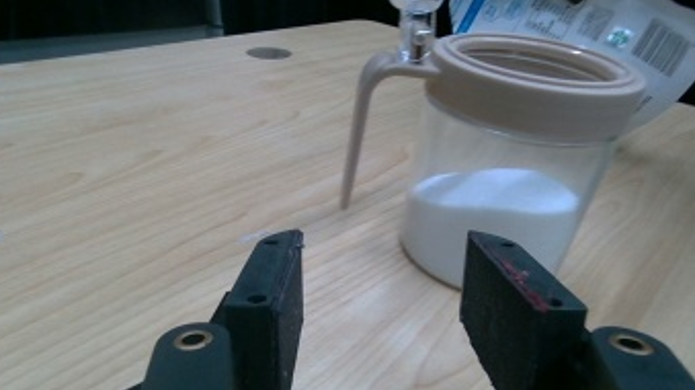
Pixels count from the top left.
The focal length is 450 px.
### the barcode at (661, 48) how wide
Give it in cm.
3.0

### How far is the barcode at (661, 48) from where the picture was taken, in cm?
29.5

